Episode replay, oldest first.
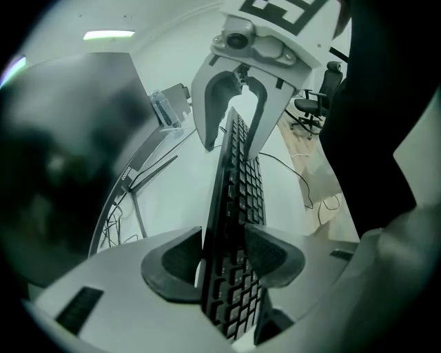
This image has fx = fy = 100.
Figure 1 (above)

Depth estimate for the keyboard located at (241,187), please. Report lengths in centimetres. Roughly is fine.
Roughly 13 cm.
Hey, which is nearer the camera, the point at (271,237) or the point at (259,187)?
The point at (271,237).
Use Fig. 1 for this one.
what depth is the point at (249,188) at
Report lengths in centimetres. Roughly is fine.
Roughly 14 cm.
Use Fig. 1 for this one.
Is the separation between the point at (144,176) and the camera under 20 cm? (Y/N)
N.
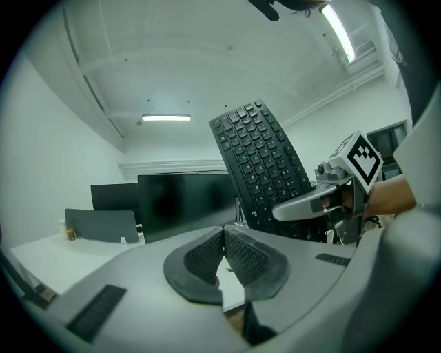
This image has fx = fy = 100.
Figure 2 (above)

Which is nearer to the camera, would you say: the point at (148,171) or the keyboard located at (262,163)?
The keyboard located at (262,163).
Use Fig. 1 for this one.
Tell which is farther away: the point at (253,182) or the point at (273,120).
The point at (253,182).
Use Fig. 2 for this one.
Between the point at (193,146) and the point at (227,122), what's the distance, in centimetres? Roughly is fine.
Roughly 375 cm.
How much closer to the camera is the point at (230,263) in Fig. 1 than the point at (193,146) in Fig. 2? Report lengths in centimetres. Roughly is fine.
360 cm.
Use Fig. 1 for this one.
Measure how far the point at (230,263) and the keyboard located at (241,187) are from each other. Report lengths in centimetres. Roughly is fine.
Roughly 9 cm.
